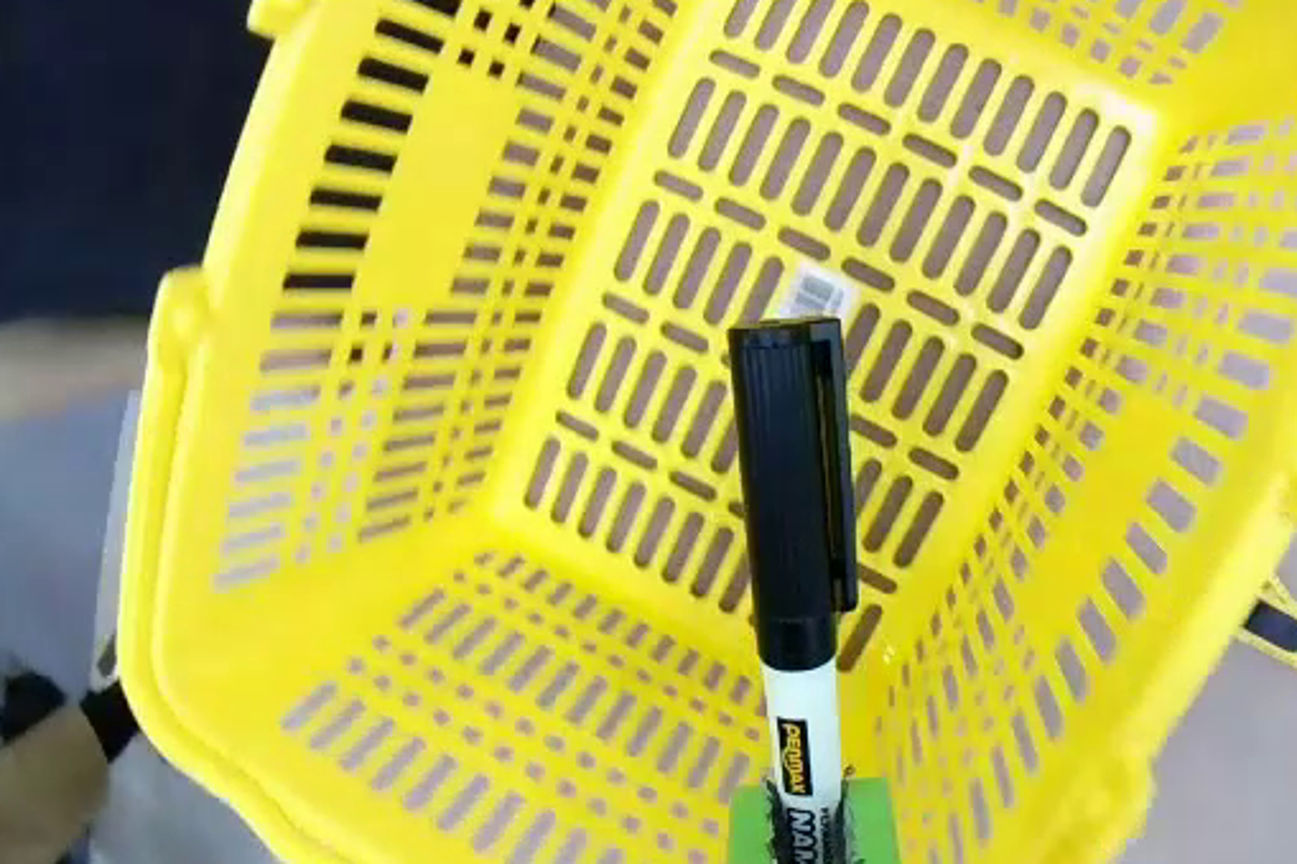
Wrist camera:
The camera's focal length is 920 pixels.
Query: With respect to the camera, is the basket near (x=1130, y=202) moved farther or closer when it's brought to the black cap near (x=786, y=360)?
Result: Closer
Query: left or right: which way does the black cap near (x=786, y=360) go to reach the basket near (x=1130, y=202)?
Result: Right
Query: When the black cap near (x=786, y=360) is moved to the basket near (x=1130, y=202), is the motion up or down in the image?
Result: Up
